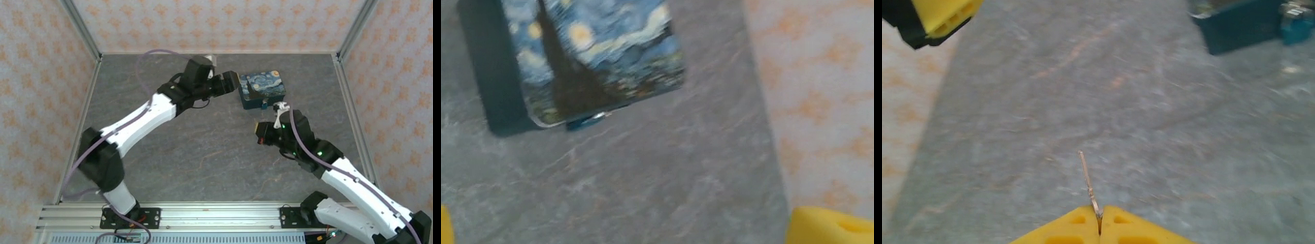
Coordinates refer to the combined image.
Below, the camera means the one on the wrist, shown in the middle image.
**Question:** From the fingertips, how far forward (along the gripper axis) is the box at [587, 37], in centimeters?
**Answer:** 23.0 cm

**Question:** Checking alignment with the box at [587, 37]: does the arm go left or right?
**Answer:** Left

